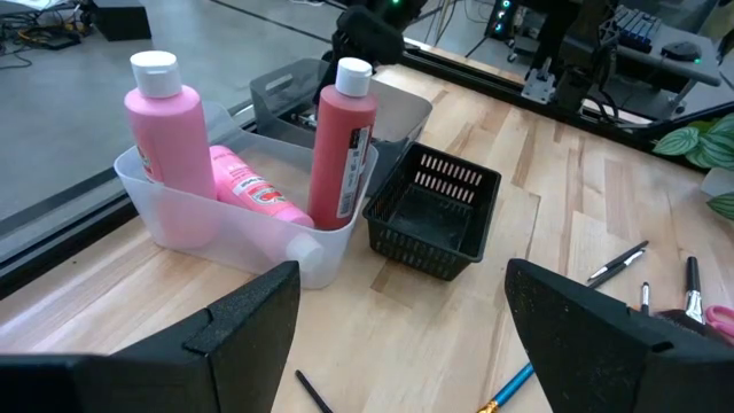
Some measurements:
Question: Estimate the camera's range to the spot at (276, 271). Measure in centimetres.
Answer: Approx. 9.7 cm

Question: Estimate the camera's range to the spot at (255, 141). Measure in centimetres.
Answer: Approx. 40.3 cm

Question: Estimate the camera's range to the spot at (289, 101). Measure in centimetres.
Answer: Approx. 50.1 cm

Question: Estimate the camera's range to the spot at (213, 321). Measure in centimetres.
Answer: Approx. 6.9 cm

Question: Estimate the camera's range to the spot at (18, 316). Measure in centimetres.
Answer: Approx. 27.1 cm

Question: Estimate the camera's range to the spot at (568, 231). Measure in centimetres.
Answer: Approx. 45.8 cm

